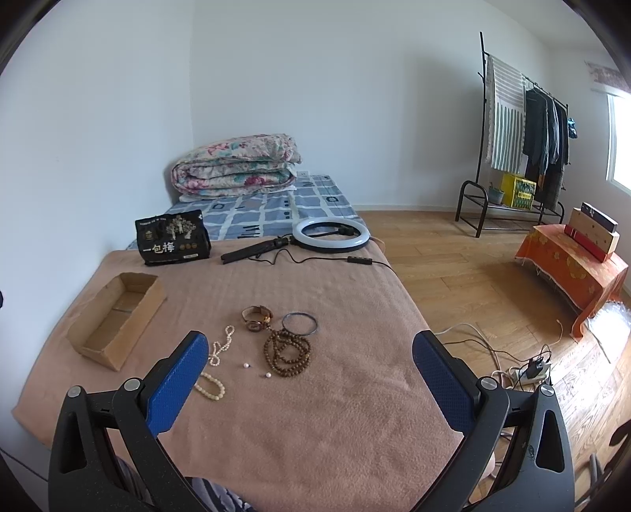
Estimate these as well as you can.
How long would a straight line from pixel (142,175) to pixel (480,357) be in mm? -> ~1654 mm
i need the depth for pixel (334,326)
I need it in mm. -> 458 mm.
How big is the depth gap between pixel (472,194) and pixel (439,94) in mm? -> Pixel (472,194) is 289 mm farther back.
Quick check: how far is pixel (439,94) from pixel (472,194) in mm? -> Just about 900 mm.
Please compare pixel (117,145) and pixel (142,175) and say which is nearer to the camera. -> Should be pixel (117,145).
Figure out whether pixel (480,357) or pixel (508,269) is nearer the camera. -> I'd say pixel (480,357).
